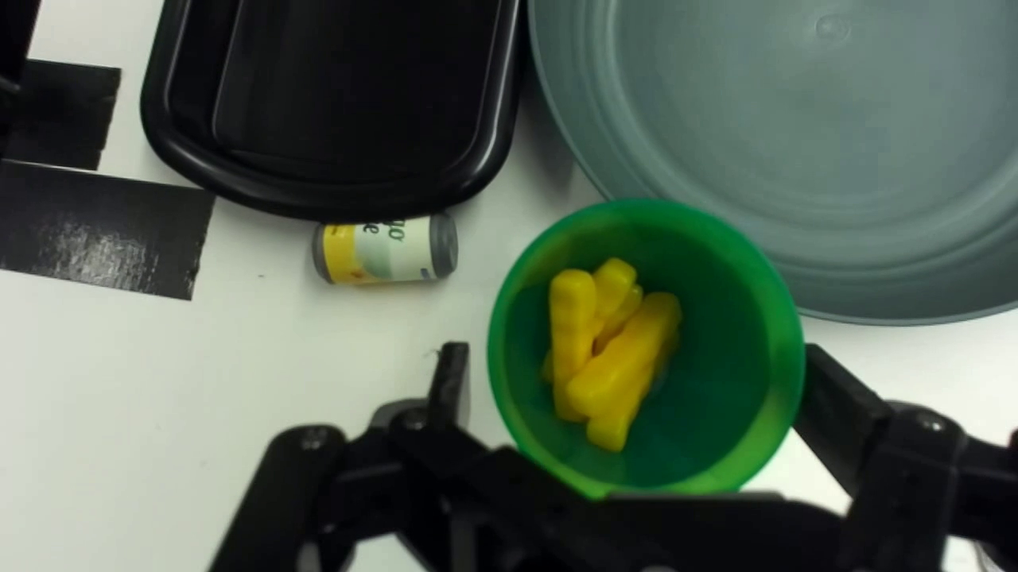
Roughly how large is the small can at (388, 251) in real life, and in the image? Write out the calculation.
Real span ≈ 5.6 cm
Endpoints: (313, 259), (458, 245)
Apparent span = √((458 − 313)² + (259 − 245)²) = 146 px
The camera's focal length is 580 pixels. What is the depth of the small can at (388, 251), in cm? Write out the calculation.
Distance = focal length × real span / apparent span = 580 × 5.6 / 146 = 22.2 cm
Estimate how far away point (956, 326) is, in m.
0.23
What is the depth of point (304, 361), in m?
0.25
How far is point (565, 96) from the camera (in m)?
0.23
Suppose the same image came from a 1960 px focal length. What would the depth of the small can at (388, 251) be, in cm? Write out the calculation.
Distance = focal length × real span / apparent span = 1960 × 5.6 / 146 = 75.2 cm
